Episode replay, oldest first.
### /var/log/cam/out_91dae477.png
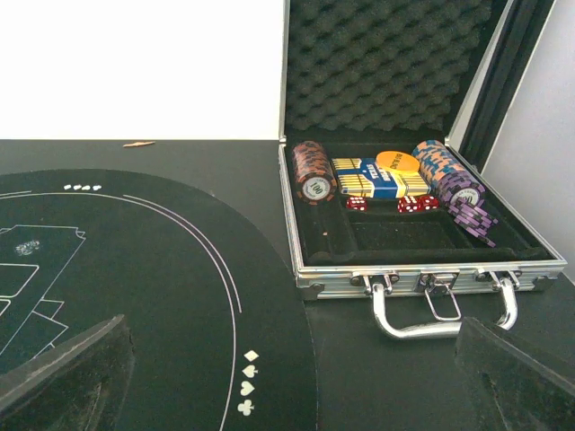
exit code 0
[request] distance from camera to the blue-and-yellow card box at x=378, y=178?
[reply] 0.361 m.
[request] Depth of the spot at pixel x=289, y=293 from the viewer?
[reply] 0.268 m.
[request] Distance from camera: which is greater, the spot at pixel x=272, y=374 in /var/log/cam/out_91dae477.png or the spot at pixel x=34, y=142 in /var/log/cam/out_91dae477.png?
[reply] The spot at pixel x=34, y=142 in /var/log/cam/out_91dae477.png.
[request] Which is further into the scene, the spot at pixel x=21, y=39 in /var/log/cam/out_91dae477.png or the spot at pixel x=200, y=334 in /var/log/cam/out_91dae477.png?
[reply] The spot at pixel x=21, y=39 in /var/log/cam/out_91dae477.png.
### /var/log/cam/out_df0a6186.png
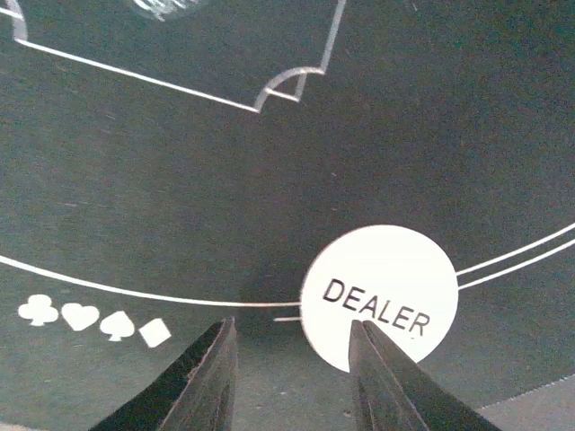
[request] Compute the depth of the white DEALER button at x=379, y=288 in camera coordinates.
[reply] 0.104 m.
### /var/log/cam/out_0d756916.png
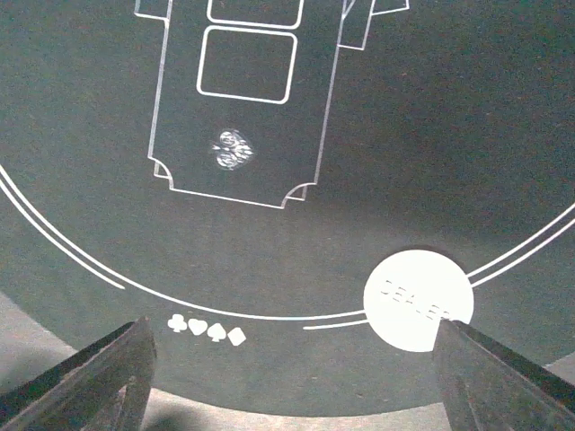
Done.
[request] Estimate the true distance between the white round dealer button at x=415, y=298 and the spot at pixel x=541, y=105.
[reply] 0.100 m.
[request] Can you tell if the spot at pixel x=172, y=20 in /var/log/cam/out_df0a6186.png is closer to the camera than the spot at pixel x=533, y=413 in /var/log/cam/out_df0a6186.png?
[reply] Yes.
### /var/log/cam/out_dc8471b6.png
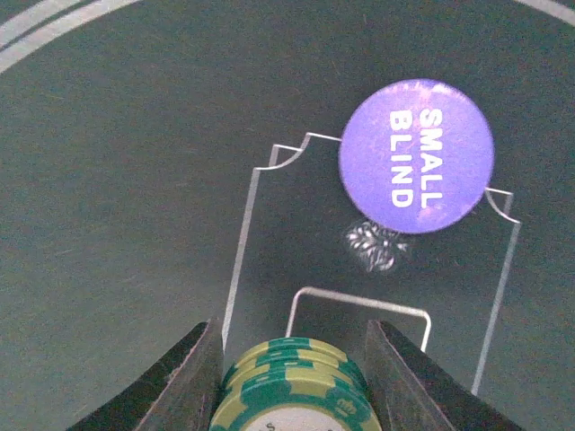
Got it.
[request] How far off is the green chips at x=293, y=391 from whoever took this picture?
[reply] 0.074 m.
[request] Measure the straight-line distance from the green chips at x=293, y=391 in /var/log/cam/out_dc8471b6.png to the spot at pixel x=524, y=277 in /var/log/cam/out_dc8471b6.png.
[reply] 0.088 m.
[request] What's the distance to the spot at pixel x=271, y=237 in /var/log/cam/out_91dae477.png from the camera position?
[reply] 0.321 m.
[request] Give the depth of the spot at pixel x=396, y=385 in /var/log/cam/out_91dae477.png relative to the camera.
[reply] 0.215 m.
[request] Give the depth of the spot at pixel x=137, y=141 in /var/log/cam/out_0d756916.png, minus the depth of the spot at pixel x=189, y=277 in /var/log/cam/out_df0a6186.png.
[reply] 0.081 m.
